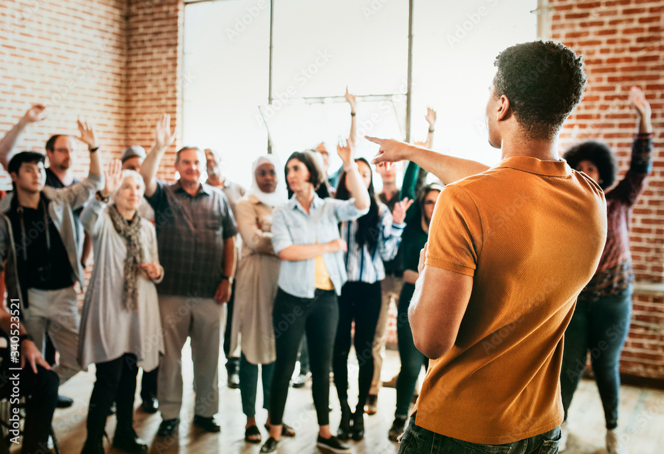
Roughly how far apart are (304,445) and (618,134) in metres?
3.20

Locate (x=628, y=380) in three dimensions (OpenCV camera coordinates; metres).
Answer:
(2.31, 1.20, 3.92)

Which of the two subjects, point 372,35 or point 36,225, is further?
point 372,35

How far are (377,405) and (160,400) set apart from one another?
1464 millimetres

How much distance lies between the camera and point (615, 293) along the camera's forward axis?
9.22 feet

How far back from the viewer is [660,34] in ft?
12.1

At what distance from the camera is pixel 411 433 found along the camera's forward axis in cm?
101

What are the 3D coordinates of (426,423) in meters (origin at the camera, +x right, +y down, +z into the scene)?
(0.18, 0.38, 0.98)

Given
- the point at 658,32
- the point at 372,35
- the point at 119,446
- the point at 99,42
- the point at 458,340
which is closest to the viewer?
the point at 458,340

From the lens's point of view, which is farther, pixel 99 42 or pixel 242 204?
pixel 99 42

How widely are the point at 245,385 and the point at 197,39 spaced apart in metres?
4.17

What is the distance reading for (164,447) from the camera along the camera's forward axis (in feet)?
9.23

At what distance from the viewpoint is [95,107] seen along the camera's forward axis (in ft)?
18.4

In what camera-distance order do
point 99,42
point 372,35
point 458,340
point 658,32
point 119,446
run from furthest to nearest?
point 99,42 → point 372,35 → point 658,32 → point 119,446 → point 458,340

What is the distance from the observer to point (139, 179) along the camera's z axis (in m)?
2.81

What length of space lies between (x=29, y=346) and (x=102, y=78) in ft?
13.9

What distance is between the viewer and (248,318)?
3.03 m

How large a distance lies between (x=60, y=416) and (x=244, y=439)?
3.93ft

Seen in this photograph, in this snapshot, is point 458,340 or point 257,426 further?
point 257,426

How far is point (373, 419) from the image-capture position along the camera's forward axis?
10.8 ft

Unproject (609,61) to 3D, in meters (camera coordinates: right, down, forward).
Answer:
(2.12, -1.27, 3.85)

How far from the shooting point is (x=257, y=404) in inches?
138

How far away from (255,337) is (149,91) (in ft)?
13.0
